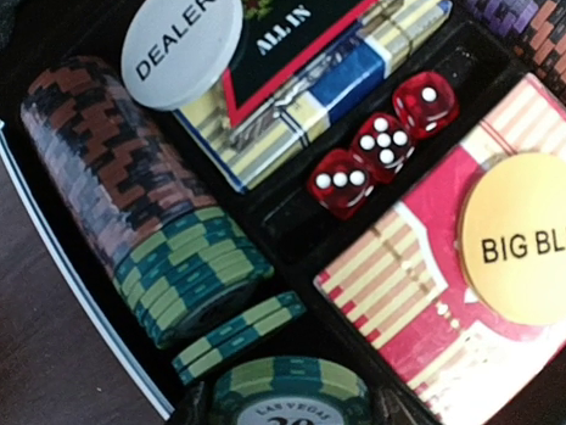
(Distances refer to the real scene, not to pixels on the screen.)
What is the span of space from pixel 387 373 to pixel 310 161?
0.214 ft

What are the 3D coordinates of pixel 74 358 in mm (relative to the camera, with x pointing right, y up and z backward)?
(-84, -59, -144)

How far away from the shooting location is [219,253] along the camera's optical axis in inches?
3.92

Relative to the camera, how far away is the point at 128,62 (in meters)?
0.123

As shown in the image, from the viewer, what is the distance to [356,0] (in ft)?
0.343

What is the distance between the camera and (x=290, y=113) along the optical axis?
0.377 ft

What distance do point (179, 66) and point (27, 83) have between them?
2.33 inches

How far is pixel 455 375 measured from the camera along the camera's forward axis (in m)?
0.098

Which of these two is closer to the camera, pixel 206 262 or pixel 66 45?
pixel 206 262

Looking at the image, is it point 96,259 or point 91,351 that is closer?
point 96,259

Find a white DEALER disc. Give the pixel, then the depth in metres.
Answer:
[181,39], 0.113 metres

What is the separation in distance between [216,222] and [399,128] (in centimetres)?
5.9

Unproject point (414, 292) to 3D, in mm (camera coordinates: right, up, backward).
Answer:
(35, -21, -103)

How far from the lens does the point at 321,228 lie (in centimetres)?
12.4

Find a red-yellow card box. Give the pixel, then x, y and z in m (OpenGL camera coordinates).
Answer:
(409, 284), at (0.033, -0.019, -0.103)

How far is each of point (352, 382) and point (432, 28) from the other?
107 mm

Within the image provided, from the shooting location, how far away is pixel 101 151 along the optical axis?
0.104 meters

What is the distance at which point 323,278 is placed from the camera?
10.8 centimetres

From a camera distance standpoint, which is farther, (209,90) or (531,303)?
(209,90)

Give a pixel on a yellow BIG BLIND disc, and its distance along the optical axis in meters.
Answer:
[534,238], 0.096 meters
